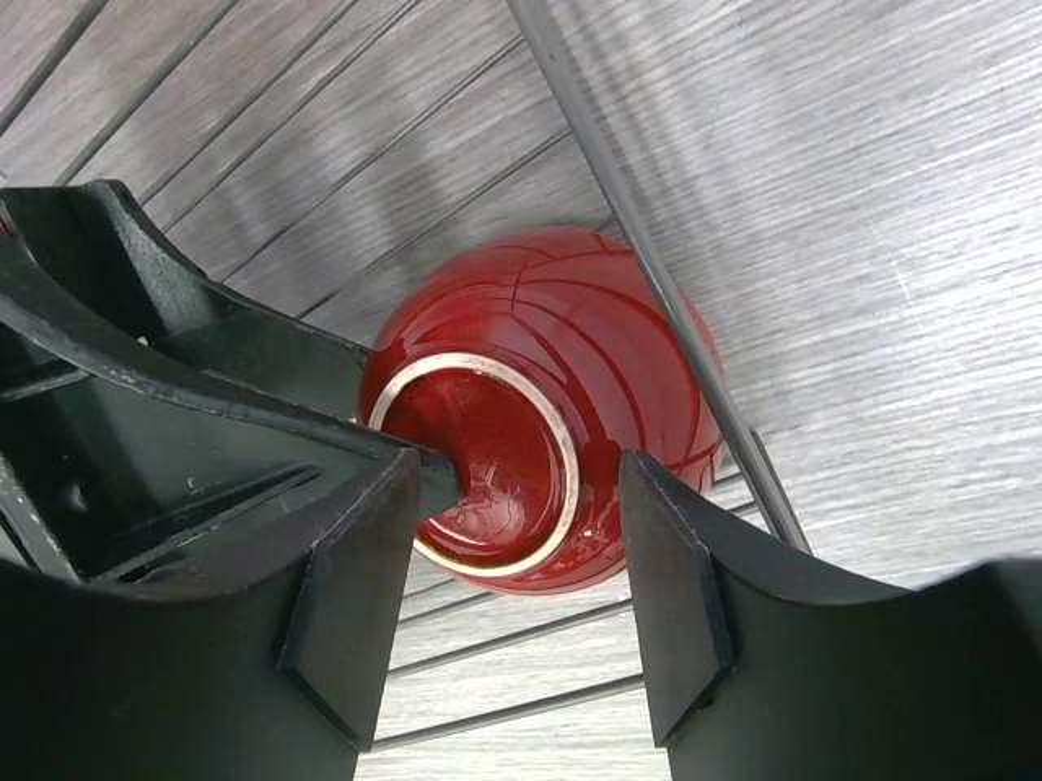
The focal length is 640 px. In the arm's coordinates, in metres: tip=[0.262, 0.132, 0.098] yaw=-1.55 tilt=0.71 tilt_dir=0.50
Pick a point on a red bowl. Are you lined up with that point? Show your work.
Red bowl: pixel (533, 362)
Going straight down, the gripper lands at: (516, 462)
Offset right in the picture: about 0.002 m
Offset up in the picture: about 0.024 m
Picture right, in the arm's axes = (cos(yaw), sin(yaw)) = (cos(-1.55), sin(-1.55)) = (0.021, -1.000)
Picture up, in the arm's axes = (-sin(yaw), cos(yaw)) = (1.000, 0.021)
Move = offset right * picture right + offset up * picture up = 0.002 * (0.021, -1.000) + 0.024 * (1.000, 0.021) = (0.024, -0.001) m
Target = tip + move = (0.262, 0.132) + (0.024, -0.001) = (0.286, 0.131) m
Length of the move = sqrt(0.024^2 + (-0.001)^2) = 0.024 m
Lined up (within 0.02 m)? 0.024 >= 0.02, so no
